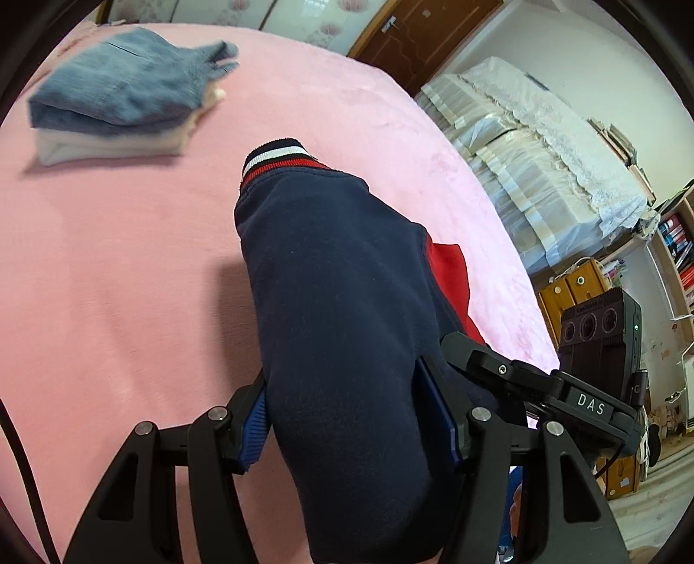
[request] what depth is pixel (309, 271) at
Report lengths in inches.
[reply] Roughly 4.2 inches from the viewpoint.
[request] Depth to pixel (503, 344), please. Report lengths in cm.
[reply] Maybe 40.6 centimetres.
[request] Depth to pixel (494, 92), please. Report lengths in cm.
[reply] Maybe 109.0 centimetres.
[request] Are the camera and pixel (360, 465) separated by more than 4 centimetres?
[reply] yes
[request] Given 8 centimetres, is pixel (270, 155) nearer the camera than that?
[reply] no
